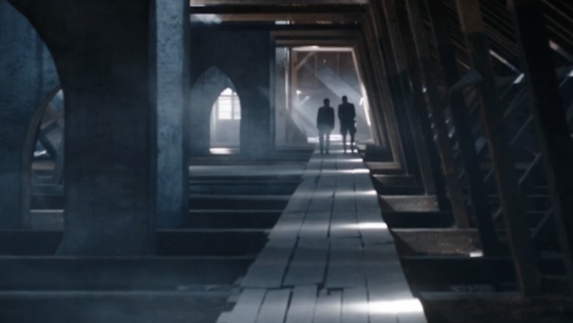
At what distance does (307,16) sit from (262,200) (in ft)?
27.4

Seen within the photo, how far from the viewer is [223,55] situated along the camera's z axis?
23.5m

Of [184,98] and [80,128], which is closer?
[80,128]

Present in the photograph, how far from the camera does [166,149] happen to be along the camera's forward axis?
11.3m

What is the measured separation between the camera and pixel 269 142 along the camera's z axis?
2404 cm

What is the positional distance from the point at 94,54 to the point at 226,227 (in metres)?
3.02

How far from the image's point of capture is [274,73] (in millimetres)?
24830

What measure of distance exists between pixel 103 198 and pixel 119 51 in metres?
1.28

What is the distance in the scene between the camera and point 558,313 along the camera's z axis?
6589mm

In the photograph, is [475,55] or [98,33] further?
[98,33]

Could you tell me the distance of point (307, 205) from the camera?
10.9m

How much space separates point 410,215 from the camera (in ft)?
36.0

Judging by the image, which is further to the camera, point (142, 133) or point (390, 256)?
point (142, 133)

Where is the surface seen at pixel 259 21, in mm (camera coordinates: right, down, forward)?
(-564, -2968, 22433)

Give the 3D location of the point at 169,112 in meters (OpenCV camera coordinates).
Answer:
(-1.25, -0.53, 11.46)

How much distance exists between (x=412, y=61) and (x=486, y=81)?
5.07 metres

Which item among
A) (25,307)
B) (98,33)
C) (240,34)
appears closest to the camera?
(25,307)

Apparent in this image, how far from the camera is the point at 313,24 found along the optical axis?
2310 cm

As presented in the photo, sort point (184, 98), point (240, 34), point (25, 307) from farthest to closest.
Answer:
point (240, 34) → point (184, 98) → point (25, 307)

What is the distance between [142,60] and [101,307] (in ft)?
10.5

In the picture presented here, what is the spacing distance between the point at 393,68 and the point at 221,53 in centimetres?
832

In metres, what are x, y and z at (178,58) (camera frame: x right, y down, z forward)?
(-1.18, -1.11, 11.53)

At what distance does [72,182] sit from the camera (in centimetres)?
924
